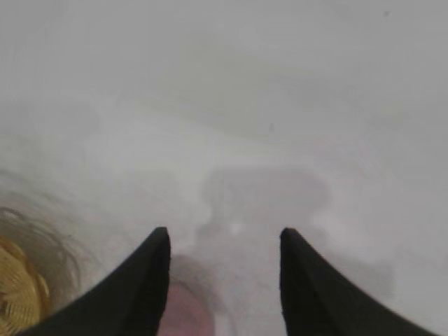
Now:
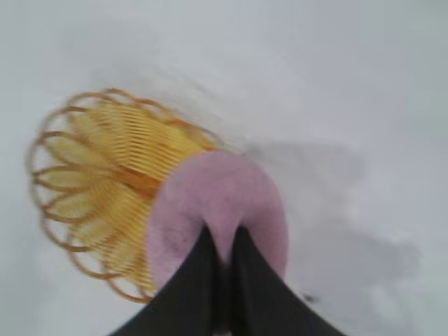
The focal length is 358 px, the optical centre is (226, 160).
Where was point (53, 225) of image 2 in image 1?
out of view
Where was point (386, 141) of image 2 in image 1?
[175, 182]
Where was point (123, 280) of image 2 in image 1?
out of view
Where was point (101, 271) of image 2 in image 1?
out of view
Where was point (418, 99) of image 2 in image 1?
[191, 137]
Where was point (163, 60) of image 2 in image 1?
out of view
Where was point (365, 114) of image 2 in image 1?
[151, 162]
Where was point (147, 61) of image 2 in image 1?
out of view
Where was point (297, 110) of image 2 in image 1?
[92, 175]
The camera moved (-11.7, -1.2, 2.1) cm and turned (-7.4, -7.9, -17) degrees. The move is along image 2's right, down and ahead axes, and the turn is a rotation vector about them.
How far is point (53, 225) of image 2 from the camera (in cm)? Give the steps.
In image 1: out of view, so can't triangulate
Depth ≈ 31.3 cm
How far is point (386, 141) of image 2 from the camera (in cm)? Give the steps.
In image 1: (175, 182)
Lens distortion: small
Corrected for the turn = (175, 182) rotated by (7.4, 7.9, 17) degrees = (227, 128)
Shift in x = 227 - 386 = -159 px
Pixels from centre = 227 - 226 = 1 px
Depth = (focal length × move right - pixels from centre × move ahead) / shift = (358 × (-11.7) - 1 × 2.1) / (-159) = (-4188.6 - 2.1) / (-159) = -4190.7 / (-159) = 26.4 cm
